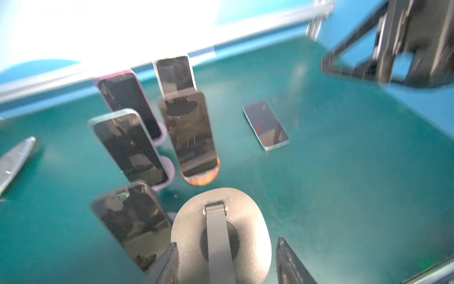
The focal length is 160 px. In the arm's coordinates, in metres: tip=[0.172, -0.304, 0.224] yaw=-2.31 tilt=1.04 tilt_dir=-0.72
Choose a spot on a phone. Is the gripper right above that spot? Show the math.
Phone: at (268, 129)
Spot straight below the gripper: (223, 253)
Error right in the image ≈ 0.114 m
Error up in the image ≈ 0.267 m
Image right, in the arm's axes = (cos(yaw), sin(yaw)) = (cos(-2.31), sin(-2.31)) = (-0.674, -0.739)
Image up, in the arm's axes = (-sin(yaw), cos(yaw)) = (0.739, -0.674)
Move = error right × image right + error up × image up = 0.114 × (-0.674, -0.739) + 0.267 × (0.739, -0.674) = (0.120, -0.264) m
New position = tip + move = (0.172, -0.304) + (0.120, -0.264) = (0.292, -0.568) m
Distance to move = √(0.120² + (-0.264)²) = 0.290 m
Lined up (within 0.02 m)? 0.290 ≥ 0.02, so no
